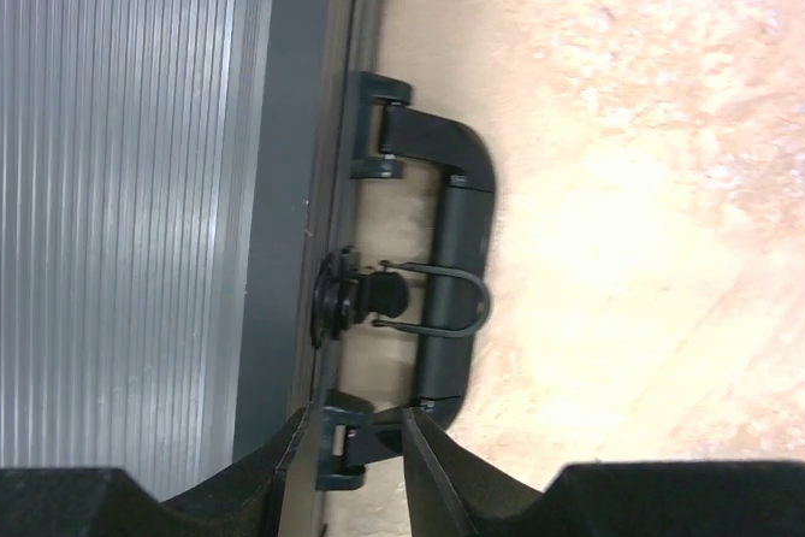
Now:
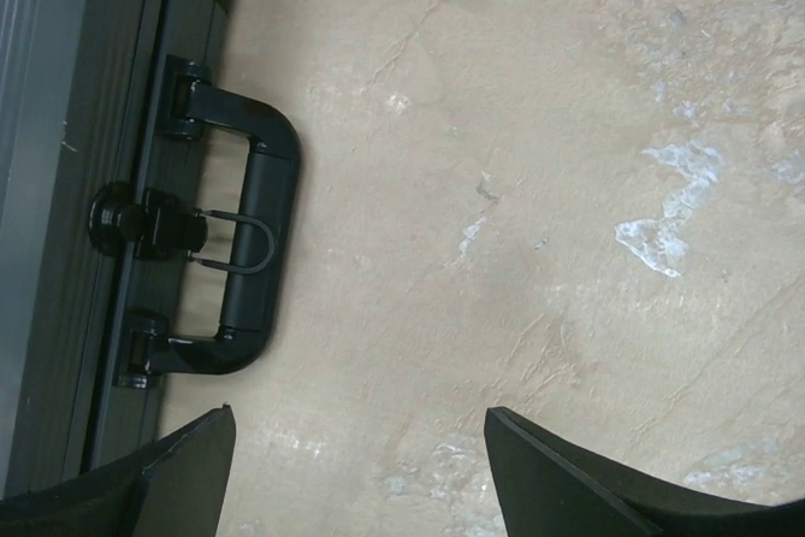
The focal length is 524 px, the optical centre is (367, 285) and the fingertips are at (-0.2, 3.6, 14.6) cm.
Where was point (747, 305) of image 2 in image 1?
[690, 314]
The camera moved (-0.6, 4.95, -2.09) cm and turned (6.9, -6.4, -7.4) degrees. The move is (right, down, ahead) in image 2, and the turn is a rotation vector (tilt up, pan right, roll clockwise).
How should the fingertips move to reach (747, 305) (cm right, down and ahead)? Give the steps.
Match in image 1: (690, 314)
Lens distortion: small
Corrected for the turn = (690, 314) rotated by (-6.9, 6.4, 7.4) degrees = (773, 433)
Disparity in y = 433 − 305 = 128 px
Pixels from centre = 433 − 285 = 148 px
Depth = (focal length × move down − pixels from centre × move ahead) / disparity = (524 × 4.95 − 148 × (-2.09)) / 128 = (2593.8 − (-309.32)) / 128 = 2903.12 / 128 = 22.7 cm
Right of the camera ≈ 16.7 cm
Down from the camera ≈ 0.8 cm
From the fingertips = (right, down, depth) − fingertips = (16.7, 0.8, 22.7) − (-0.2, 3.6, 14.6) = (16.9, -2.8, 8.1) cm
Would closing now pinch that exact spot? no
